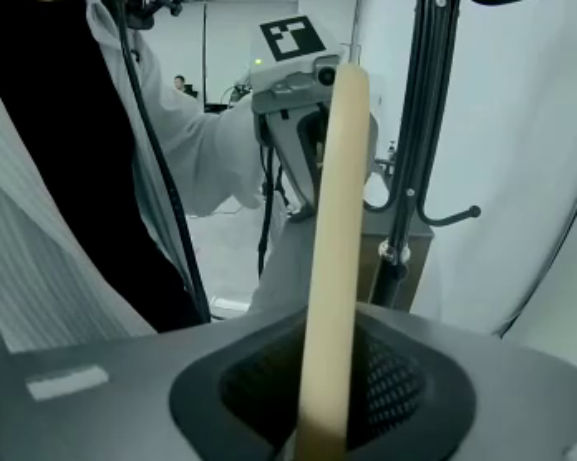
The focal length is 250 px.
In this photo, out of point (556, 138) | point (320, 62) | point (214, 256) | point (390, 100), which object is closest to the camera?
point (320, 62)

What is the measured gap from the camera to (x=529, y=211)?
44.8 cm

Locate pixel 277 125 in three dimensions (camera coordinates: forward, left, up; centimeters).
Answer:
(22.6, 1.3, 9.9)

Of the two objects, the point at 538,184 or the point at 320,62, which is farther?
the point at 538,184

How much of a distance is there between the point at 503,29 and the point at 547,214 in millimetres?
520

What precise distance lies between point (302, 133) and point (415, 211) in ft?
0.802

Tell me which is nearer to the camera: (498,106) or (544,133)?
(544,133)

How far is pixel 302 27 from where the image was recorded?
0.204 metres

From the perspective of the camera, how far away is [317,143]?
0.236 meters

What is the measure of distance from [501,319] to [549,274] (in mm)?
238

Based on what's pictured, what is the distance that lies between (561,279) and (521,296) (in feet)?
0.481

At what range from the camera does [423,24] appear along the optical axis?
203mm

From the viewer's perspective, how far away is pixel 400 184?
0.318 meters

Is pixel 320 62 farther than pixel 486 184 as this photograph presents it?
No

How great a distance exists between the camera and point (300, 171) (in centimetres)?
22.0

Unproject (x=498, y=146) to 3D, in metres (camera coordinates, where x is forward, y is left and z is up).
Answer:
(0.498, -0.560, 0.208)

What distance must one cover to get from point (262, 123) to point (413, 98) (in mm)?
192

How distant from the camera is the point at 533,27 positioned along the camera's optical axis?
10.67 inches

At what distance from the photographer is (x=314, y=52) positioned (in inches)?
7.82

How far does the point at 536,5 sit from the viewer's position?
9.26 inches

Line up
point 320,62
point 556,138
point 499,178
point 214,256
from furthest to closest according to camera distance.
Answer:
point 214,256 → point 499,178 → point 556,138 → point 320,62

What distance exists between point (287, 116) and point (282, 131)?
18mm

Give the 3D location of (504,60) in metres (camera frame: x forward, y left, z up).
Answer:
(0.397, -0.551, 0.428)
